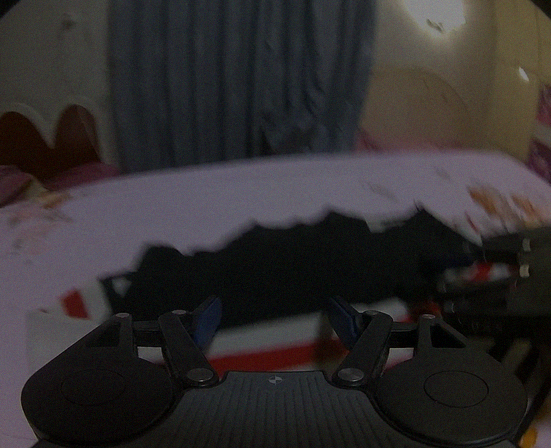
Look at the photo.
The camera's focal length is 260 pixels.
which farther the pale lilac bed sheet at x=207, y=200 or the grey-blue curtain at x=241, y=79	grey-blue curtain
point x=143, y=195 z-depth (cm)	31
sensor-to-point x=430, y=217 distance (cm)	28
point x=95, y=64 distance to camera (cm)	88
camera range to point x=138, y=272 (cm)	19
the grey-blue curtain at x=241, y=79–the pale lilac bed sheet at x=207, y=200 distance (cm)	117
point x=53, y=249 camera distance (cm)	21
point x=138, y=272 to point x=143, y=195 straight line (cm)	16
